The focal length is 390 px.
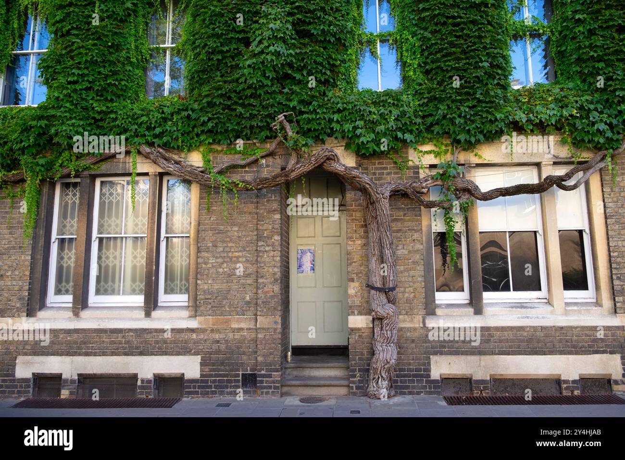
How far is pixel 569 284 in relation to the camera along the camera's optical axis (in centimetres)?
694

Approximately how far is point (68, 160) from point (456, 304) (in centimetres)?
741

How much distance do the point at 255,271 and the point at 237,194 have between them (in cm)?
140

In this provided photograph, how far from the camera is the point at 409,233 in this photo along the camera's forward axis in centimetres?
673

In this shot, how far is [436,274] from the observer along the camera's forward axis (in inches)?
275

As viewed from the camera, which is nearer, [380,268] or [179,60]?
[380,268]

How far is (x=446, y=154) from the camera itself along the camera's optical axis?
22.3ft

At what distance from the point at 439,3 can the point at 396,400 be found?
675 cm

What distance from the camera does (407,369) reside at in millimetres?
6465

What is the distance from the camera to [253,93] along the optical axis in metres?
6.83

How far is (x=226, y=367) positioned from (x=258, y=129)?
412 cm

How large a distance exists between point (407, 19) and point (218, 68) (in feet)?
11.7

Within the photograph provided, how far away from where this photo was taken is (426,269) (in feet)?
22.1

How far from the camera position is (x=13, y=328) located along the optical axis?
6.89 m

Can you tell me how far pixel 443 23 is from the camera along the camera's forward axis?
22.6ft

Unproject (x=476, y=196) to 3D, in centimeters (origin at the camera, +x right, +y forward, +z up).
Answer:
(279, 668, 57)

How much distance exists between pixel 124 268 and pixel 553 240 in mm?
7719

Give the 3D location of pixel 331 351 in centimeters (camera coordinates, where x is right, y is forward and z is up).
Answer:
(38, 773, -240)

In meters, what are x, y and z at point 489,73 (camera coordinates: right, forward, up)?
(3.03, 6.70, 2.68)

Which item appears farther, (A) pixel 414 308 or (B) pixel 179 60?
(B) pixel 179 60
